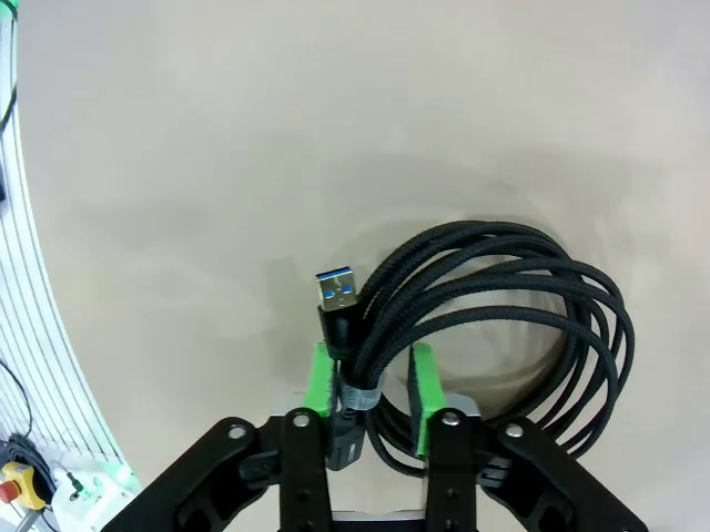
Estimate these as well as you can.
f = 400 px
* **which farther the point at (x=154, y=277) vs the blue-tongued USB plug at (x=336, y=290):** point at (x=154, y=277)
* **the point at (x=100, y=217) range from camera (mm):** 174
* **deeper of the point at (x=212, y=358) and the point at (x=544, y=186):** point at (x=212, y=358)
* **real distance the blue-tongued USB plug at (x=336, y=290) to the point at (x=283, y=457) (mm):** 59
